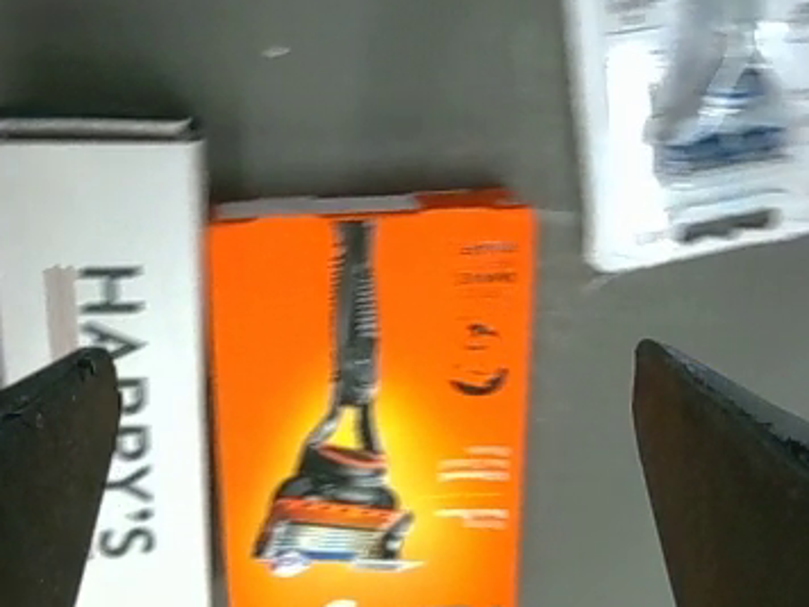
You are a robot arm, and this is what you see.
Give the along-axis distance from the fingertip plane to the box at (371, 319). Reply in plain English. Only counting the approach direction, the box at (371, 319) is forward of the fingertip plane by 79 mm.
